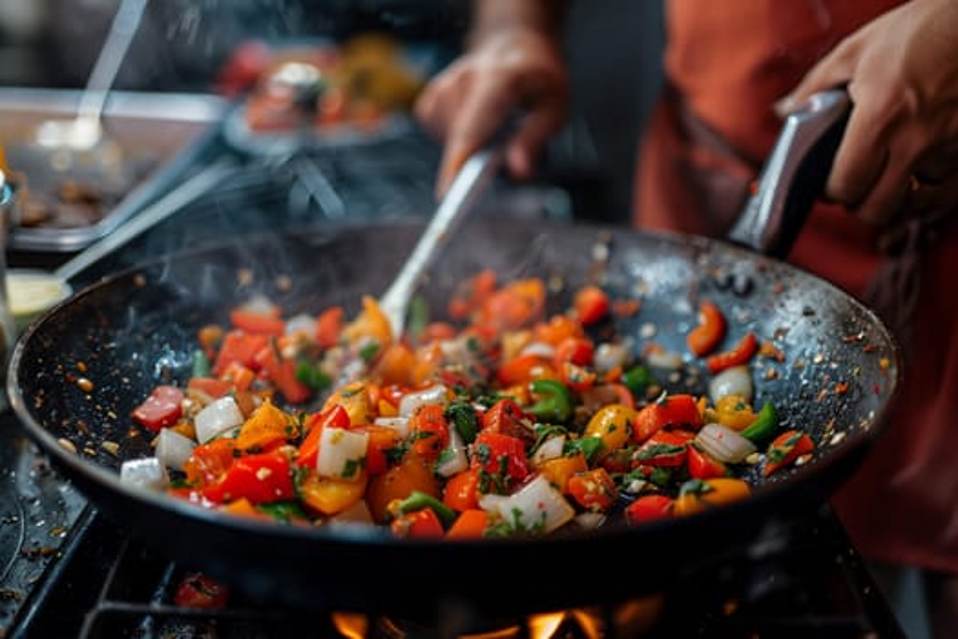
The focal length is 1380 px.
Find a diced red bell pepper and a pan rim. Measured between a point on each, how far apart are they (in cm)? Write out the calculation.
Diced red bell pepper: at (254, 481), depth ≈ 47.6 cm
Pan rim: at (380, 535), depth ≈ 40.3 cm
Gap in the image plane ≈ 4.9 cm
Depth gap = 47.6 - 40.3 = 7.3 cm
Total distance = sqrt(gap in the image plane^2 + depth gap^2) = sqrt(4.9^2 + 7.3^2) = 8.8 cm
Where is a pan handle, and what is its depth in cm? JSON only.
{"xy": [794, 176], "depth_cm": 55.6}
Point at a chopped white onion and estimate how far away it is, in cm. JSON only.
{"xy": [533, 506], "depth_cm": 47.9}
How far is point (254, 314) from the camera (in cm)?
63.8
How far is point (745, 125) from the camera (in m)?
0.676
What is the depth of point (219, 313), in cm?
63.8
